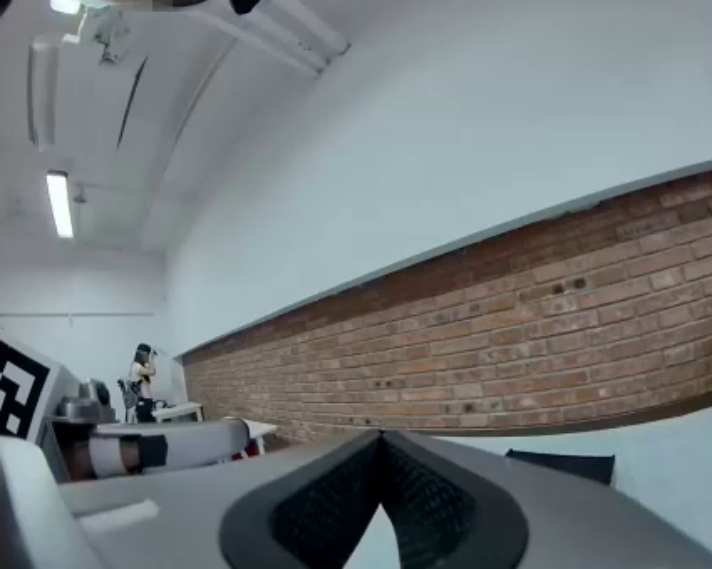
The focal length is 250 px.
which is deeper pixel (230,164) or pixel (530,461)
pixel (230,164)
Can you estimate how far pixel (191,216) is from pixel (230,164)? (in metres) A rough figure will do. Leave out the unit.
1.1
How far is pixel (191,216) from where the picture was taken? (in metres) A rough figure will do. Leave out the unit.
2.8
